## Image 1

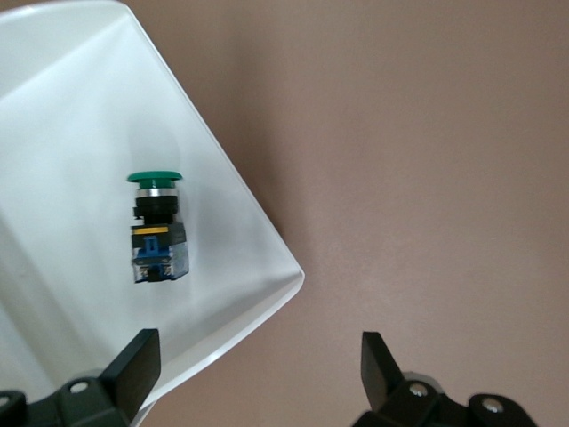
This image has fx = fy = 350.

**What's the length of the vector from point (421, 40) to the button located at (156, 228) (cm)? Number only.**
30.7

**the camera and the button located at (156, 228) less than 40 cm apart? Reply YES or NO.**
YES

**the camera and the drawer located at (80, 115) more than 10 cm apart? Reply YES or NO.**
YES

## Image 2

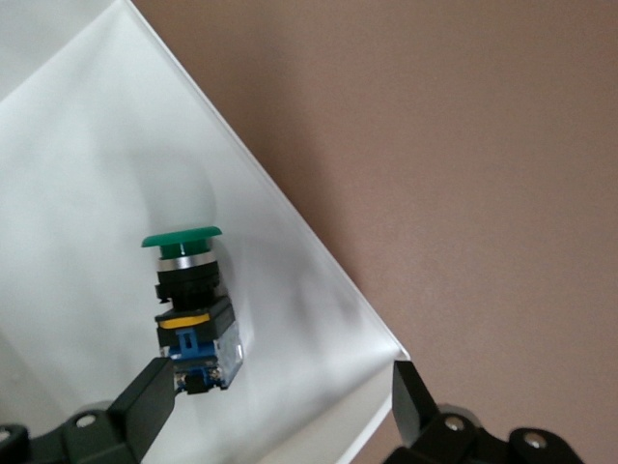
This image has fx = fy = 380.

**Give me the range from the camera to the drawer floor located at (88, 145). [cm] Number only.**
20.5

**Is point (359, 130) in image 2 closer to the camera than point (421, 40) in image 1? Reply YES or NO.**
YES

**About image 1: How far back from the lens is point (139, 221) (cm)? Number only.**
27.1

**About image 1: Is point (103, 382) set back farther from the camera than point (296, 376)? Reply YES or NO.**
NO

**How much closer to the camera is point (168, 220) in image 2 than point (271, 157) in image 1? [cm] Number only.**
14.2

